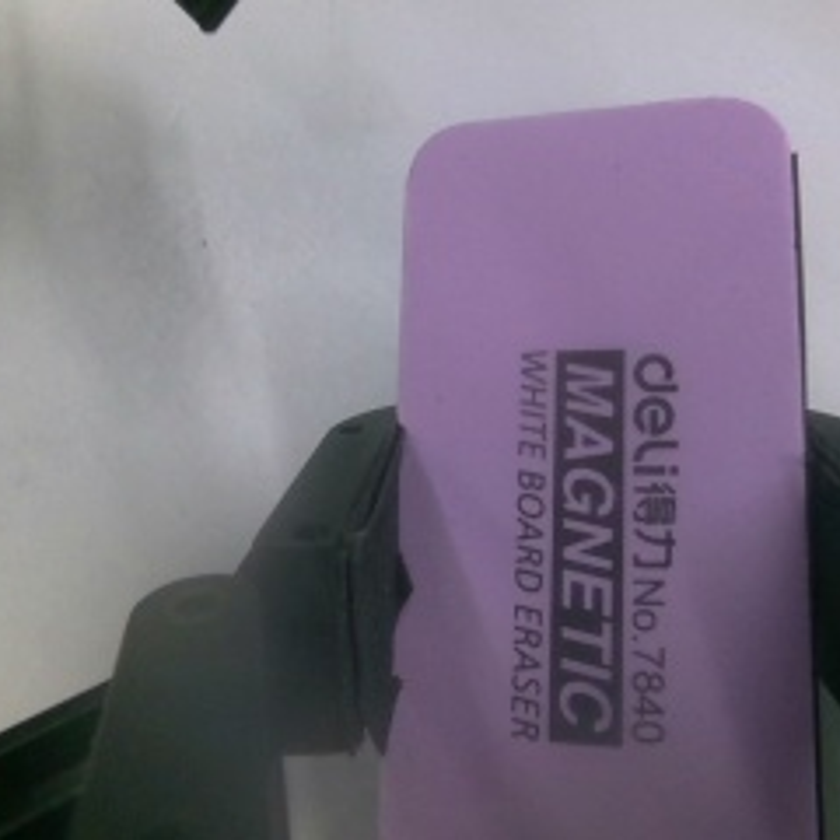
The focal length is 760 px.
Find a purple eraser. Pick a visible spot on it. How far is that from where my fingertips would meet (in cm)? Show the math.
Where the fingertips would meet: pixel (584, 463), depth ≈ 11.2 cm
Purple eraser: pixel (603, 659), depth ≈ 7.6 cm
Ahead = object depth − fingertip depth = 7.6 − 11.2 = -3.6 cm
Right of the fingertips ≈ -0.1 cm
Down from the fingertips ≈ 1.8 cm
Total distance = √(ahead² + right² + down²) = √((-3.6)² + (-0.1)² + 1.8²) = 4.0 cm
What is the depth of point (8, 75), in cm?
18.6
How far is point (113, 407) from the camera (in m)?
0.144
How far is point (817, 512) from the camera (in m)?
0.079
